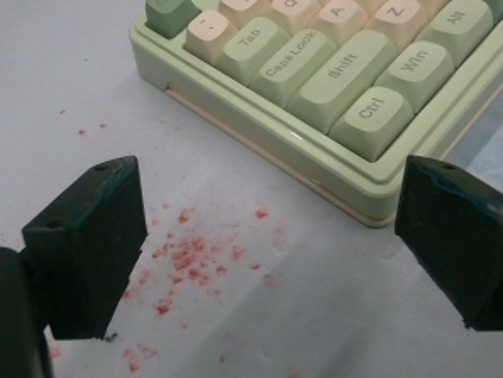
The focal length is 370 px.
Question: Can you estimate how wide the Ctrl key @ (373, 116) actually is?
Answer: 2.3 cm

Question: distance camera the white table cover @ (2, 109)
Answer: 21.5 cm

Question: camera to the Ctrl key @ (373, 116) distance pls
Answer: 11.5 cm

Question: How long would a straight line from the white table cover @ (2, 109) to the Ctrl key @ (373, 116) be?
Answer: 21.2 cm

